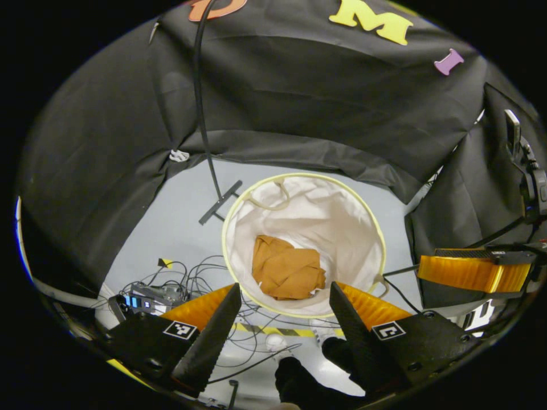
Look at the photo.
| true distance the grey floor at pixel (180,210) to the laundry hamper at pixel (244,205) | 58 cm |
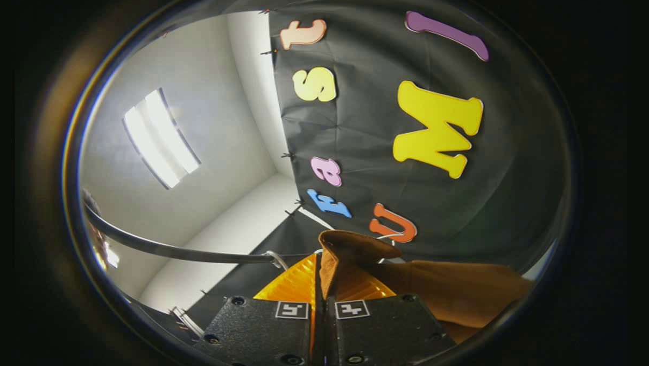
| true distance point (241,117) to point (449,219) | 220 cm |
